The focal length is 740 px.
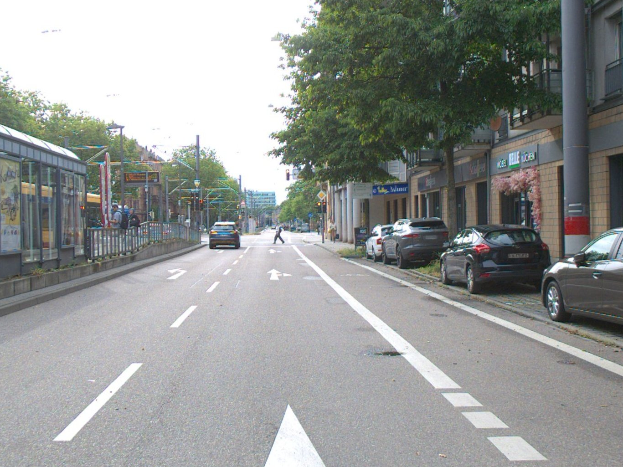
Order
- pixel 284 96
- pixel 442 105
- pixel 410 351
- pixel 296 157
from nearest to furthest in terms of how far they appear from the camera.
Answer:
1. pixel 410 351
2. pixel 442 105
3. pixel 296 157
4. pixel 284 96

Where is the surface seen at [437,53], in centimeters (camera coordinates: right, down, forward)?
(329, -447, 1923)

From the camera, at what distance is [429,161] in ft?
129

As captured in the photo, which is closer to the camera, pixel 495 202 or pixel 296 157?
pixel 495 202

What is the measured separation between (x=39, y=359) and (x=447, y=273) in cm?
1273

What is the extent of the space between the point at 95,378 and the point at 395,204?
49.3 metres

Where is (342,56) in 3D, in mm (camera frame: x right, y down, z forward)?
(857, -4746, 20656)

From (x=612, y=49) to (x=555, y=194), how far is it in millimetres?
5045

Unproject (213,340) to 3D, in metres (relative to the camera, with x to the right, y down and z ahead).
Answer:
(-1.28, 1.33, 9.60)

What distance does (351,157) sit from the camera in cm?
3365

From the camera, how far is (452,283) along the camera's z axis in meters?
19.0

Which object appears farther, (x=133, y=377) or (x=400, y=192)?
(x=400, y=192)

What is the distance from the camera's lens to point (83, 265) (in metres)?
19.4

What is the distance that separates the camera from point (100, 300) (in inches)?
573

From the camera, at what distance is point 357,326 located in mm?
11070

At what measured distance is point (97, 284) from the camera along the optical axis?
1857cm

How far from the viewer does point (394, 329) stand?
1077 cm

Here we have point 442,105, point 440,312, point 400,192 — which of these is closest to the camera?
point 440,312

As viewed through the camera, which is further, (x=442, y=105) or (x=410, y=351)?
(x=442, y=105)

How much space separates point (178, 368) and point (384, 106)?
47.9ft

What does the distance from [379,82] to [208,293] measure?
357 inches

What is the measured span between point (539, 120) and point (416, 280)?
6.26 meters

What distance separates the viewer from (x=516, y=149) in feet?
91.0
